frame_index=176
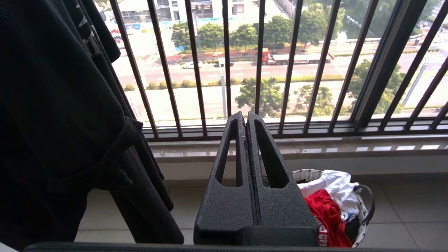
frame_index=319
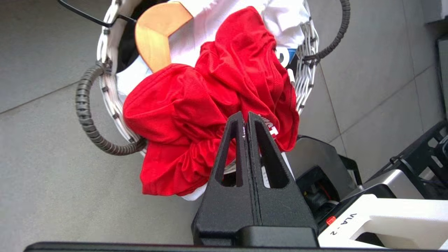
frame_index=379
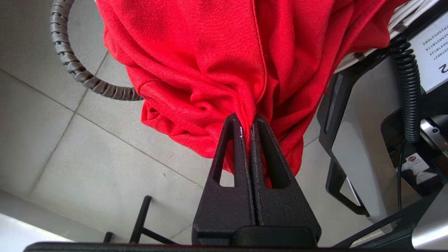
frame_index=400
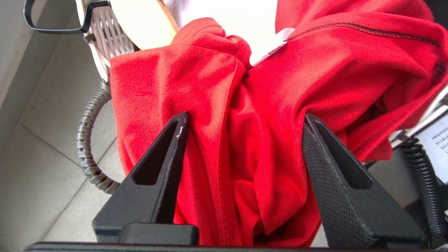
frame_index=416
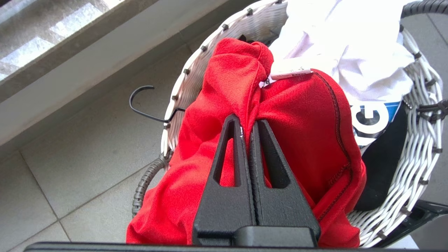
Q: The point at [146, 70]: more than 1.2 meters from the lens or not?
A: No.
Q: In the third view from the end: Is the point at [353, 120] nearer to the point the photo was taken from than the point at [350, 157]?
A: Yes.
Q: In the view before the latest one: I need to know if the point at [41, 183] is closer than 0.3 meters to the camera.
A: No.
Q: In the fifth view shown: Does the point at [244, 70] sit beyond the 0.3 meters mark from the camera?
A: No.
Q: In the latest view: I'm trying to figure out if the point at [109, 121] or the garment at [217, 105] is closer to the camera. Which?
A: The garment at [217, 105].
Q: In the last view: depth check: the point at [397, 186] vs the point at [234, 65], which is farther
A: That would be the point at [397, 186].
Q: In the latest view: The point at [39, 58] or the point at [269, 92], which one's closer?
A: The point at [269, 92] sits closer.
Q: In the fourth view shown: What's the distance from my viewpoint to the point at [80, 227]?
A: Depth: 0.802 meters.
